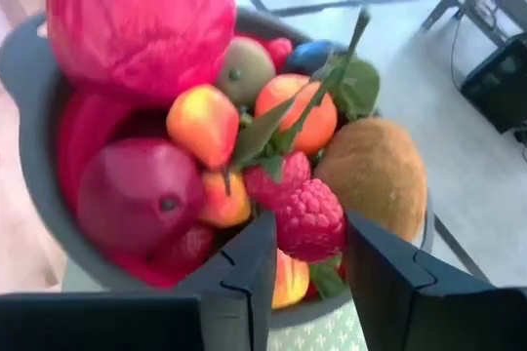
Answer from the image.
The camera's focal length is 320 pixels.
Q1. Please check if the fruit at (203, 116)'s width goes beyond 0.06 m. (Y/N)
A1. N.

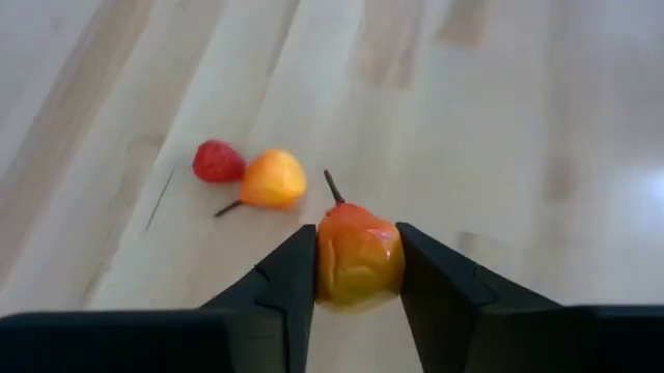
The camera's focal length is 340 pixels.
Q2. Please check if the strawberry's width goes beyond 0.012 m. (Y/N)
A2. Y.

